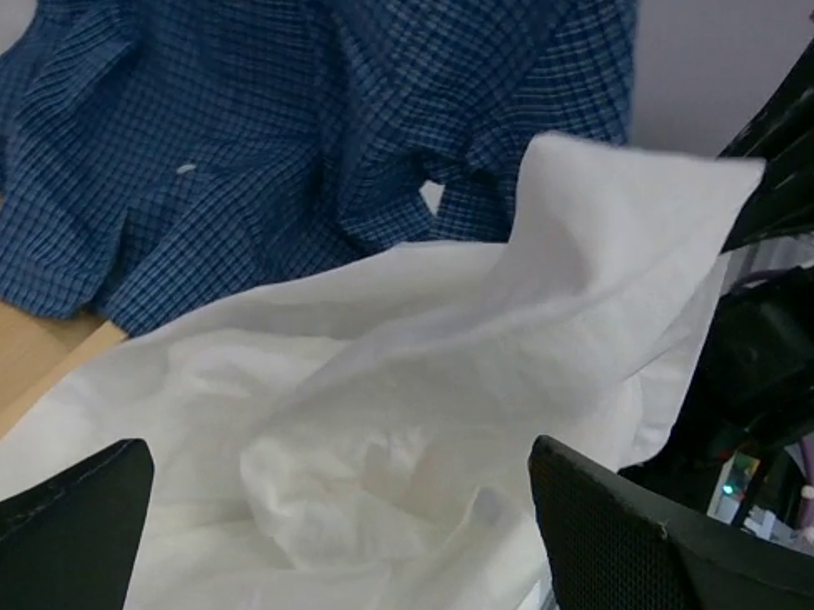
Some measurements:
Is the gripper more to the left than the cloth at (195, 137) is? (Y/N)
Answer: N
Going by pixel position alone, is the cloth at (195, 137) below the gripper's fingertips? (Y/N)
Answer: N
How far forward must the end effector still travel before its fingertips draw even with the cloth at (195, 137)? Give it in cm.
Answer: ~38.2 cm
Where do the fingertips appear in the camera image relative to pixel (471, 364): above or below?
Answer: below
